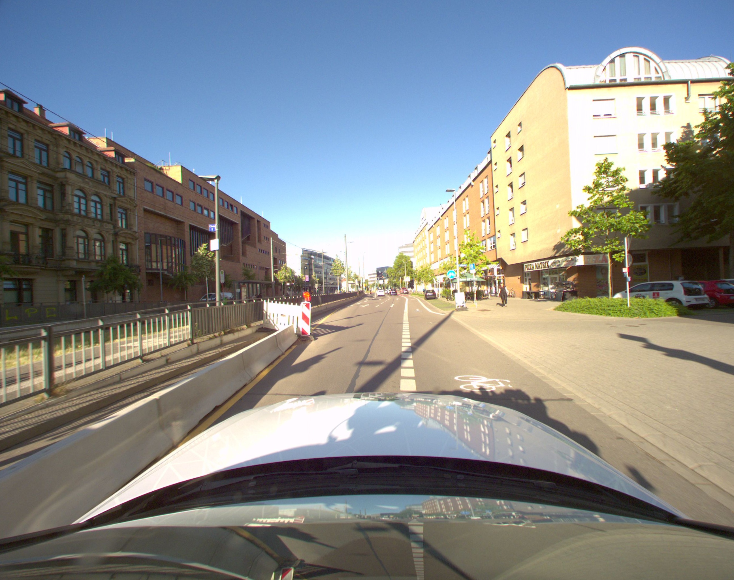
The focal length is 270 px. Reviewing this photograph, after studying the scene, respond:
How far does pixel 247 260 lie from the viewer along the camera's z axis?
62.1 metres

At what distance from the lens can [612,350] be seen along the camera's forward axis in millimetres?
6178

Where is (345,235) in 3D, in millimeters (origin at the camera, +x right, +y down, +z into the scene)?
(-4051, -7880, 41505)

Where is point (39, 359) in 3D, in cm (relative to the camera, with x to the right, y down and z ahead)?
(-440, 92, 363)

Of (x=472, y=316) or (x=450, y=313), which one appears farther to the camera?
(x=450, y=313)

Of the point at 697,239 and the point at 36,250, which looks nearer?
the point at 697,239

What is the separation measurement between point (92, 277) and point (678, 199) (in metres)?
50.8

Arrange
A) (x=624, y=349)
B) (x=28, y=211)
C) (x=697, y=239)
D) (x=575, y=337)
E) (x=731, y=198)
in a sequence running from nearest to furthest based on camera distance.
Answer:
(x=624, y=349) → (x=575, y=337) → (x=731, y=198) → (x=697, y=239) → (x=28, y=211)

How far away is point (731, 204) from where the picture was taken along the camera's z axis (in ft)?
48.5

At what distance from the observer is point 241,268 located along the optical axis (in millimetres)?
59037

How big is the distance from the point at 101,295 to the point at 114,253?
274 inches

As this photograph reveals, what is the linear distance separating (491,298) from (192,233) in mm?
46883

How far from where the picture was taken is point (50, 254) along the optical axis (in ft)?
80.2

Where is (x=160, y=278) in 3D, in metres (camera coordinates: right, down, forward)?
(-28.57, -1.28, 37.04)

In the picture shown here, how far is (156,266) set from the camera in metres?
35.3

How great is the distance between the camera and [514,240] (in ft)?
98.8

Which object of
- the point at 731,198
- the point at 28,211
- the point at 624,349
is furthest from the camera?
the point at 28,211

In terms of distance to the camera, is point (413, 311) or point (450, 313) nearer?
point (450, 313)

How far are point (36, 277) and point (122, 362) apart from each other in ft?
97.9

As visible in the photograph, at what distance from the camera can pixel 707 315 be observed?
36.6 feet

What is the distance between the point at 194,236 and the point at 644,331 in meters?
54.4

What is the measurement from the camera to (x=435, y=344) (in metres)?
7.78

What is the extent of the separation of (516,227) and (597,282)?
951 centimetres
